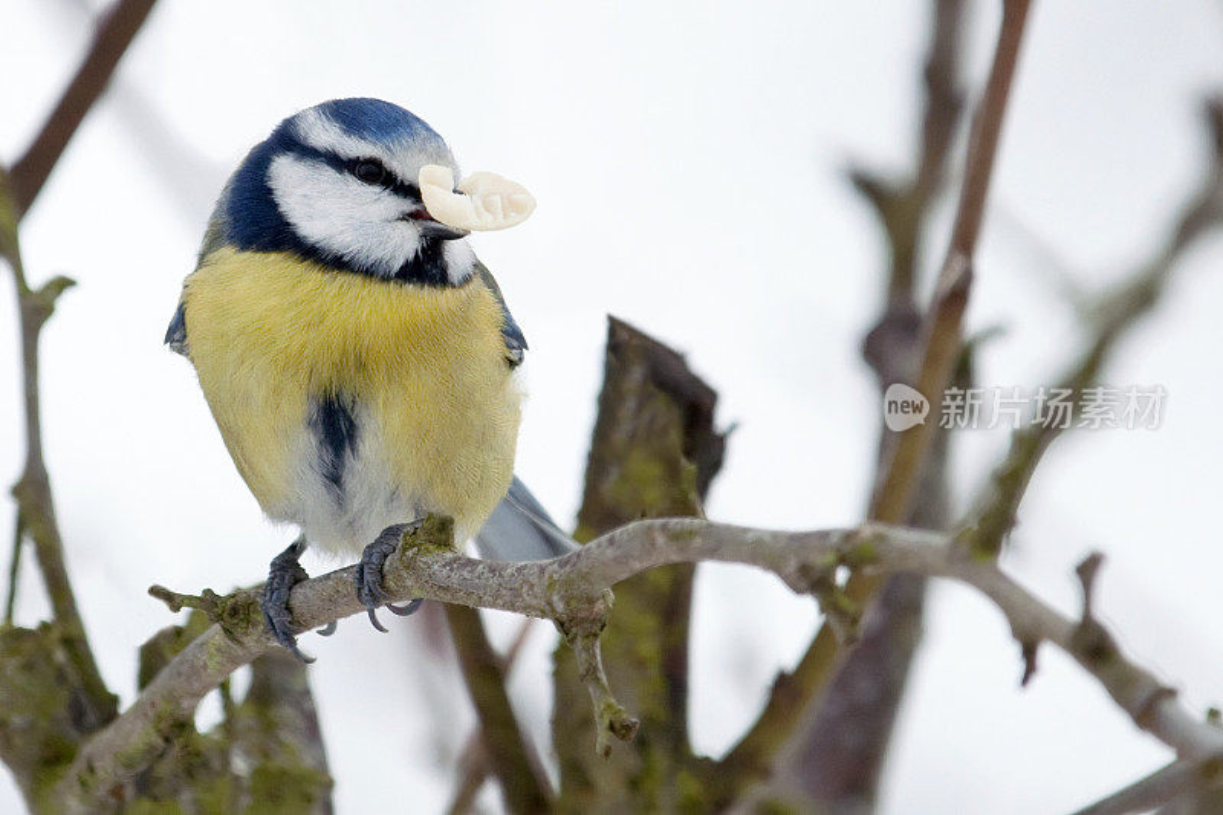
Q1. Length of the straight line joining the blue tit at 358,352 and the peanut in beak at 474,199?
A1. 35 millimeters

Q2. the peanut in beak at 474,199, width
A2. 9 millimeters

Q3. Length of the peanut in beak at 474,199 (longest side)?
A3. 17 millimeters

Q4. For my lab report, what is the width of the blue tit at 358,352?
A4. 51 millimeters

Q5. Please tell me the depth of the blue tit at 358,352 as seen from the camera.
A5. 309 millimeters

